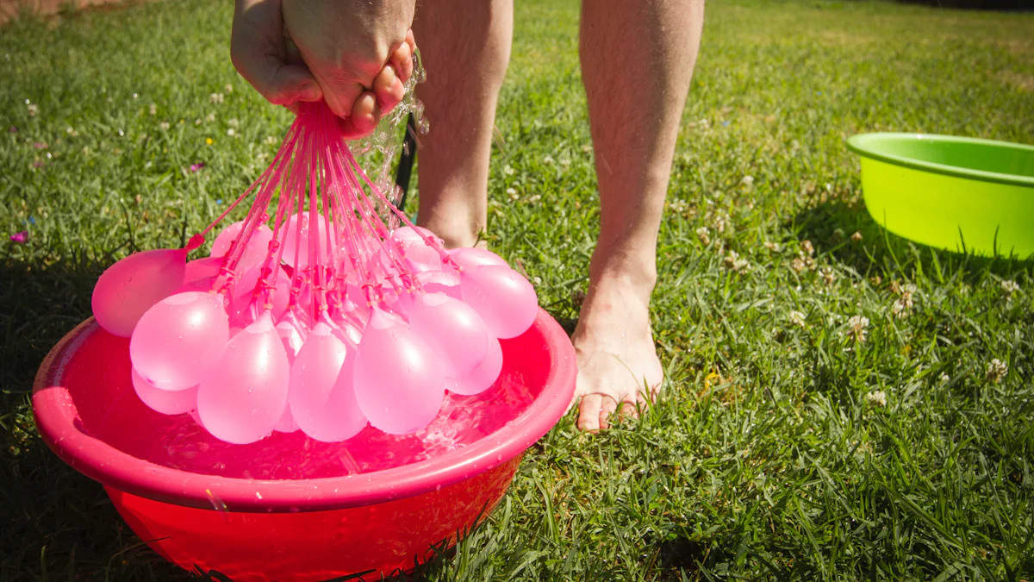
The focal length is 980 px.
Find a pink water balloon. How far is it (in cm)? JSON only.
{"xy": [246, 386], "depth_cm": 68.2}
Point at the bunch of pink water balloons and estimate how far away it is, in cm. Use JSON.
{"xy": [314, 309], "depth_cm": 78.0}
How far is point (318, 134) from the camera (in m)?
0.76
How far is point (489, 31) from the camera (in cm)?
108.7
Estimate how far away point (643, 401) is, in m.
1.00
